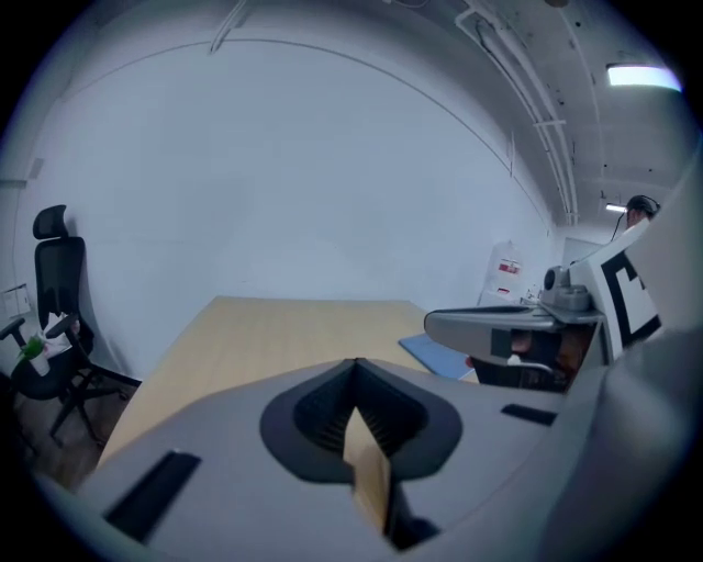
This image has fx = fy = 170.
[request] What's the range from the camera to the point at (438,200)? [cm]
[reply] 93.2cm
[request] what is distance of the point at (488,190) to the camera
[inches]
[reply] 42.5in
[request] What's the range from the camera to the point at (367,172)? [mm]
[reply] 754mm
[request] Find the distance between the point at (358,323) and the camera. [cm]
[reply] 63.9cm
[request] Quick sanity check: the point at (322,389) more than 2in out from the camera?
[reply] yes
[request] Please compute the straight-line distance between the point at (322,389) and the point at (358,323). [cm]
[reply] 57.9cm
